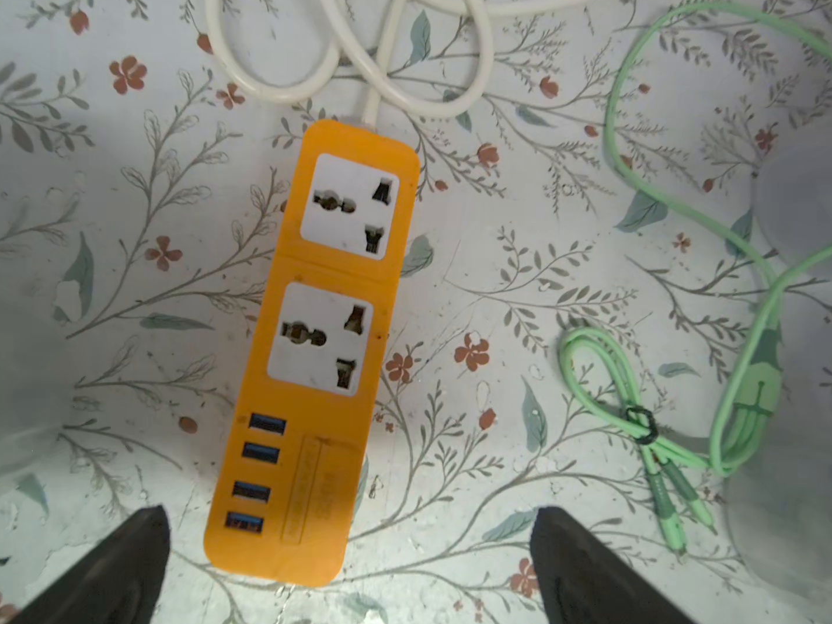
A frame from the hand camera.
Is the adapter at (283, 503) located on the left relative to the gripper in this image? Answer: Yes.
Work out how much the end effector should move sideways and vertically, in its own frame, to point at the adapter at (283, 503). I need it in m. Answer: 0.025 m left / 0.026 m down.
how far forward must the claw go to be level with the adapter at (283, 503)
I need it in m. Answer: 0.027 m.
